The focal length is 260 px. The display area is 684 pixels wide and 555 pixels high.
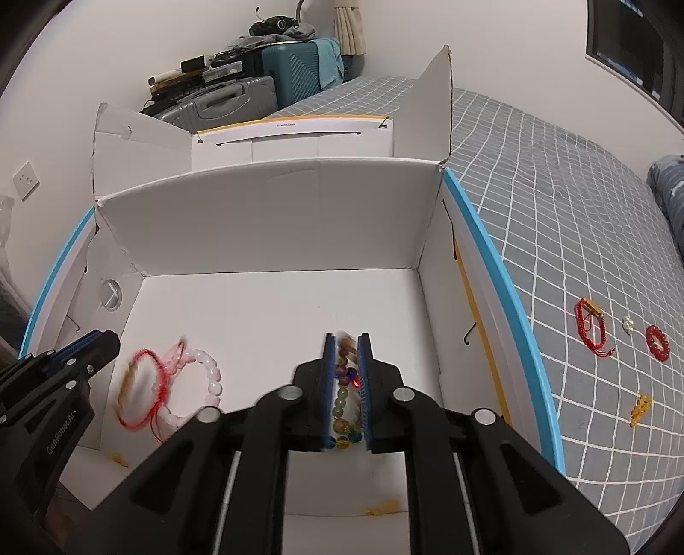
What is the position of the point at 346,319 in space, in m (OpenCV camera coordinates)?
(-0.002, 0.037, 0.230)

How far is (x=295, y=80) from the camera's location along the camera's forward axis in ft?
2.456

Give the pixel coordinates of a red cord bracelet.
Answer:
[141,393]

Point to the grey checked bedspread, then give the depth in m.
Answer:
(556, 214), 0.376 m

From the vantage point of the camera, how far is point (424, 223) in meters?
0.218

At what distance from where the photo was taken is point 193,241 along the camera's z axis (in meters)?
0.223

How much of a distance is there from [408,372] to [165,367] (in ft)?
0.714

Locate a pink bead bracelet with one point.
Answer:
[210,376]

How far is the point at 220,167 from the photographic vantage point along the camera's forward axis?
0.562 feet

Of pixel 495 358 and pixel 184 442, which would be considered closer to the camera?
pixel 184 442

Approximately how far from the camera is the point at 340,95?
2.556 feet

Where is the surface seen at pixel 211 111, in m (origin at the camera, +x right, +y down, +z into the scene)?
(-0.396, -0.482, 0.572)

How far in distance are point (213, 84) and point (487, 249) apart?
931 mm

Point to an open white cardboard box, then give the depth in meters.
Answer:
(265, 214), 0.206 meters

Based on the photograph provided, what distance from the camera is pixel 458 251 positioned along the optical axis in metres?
0.161

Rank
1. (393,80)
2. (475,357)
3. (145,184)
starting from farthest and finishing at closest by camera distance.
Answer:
(393,80) > (145,184) > (475,357)

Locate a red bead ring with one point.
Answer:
[657, 343]

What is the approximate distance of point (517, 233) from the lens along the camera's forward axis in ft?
1.056

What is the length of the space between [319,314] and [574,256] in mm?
390

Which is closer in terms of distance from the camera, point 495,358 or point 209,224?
point 495,358

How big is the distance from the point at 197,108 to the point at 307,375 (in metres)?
0.787

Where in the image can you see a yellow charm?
[640,409]

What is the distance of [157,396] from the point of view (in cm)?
17.2
